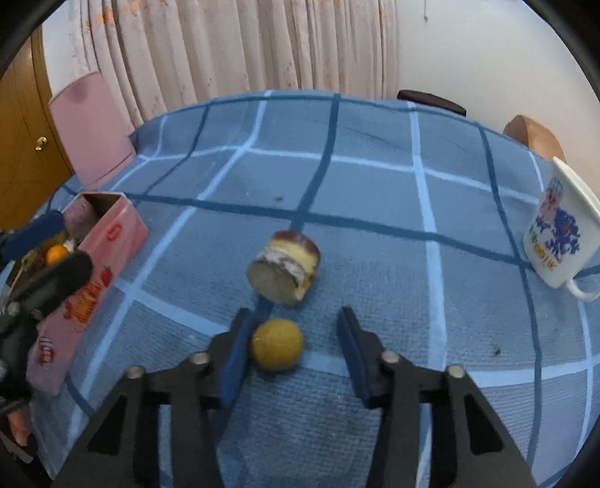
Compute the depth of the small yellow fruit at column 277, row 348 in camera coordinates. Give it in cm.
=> Around 9.9 centimeters
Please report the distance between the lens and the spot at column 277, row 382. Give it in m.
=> Around 0.105 meters
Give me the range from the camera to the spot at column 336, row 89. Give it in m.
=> Around 1.325 meters
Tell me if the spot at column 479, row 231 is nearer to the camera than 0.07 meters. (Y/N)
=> N
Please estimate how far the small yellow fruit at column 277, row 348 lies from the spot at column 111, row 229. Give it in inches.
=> Around 6.4 inches
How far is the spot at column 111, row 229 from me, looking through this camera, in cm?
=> Around 14.5 centimeters
